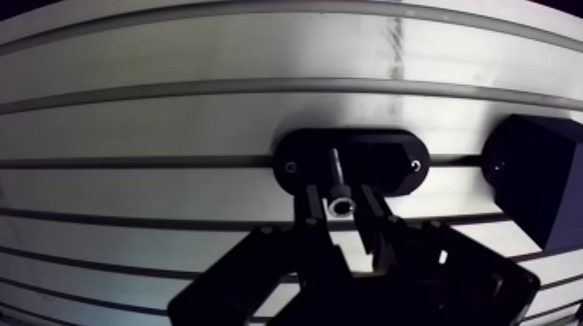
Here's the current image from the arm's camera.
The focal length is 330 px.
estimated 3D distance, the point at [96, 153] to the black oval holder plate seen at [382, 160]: 7.9 in
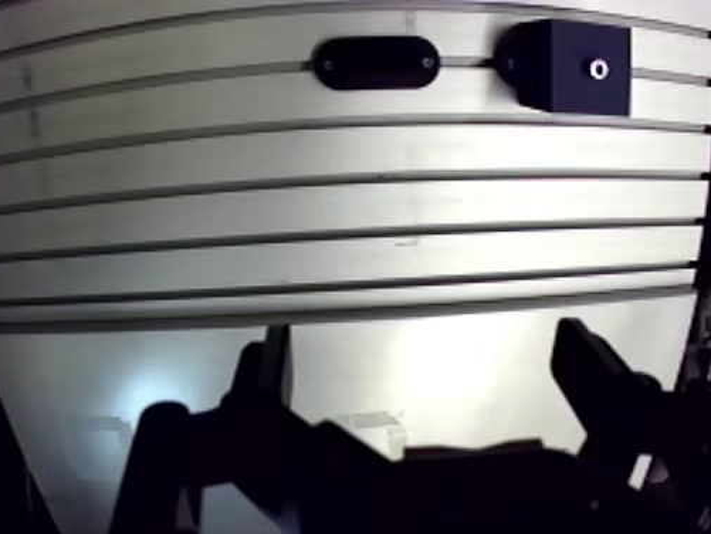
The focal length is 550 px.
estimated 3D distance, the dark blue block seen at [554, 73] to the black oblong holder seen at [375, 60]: 5.6 in
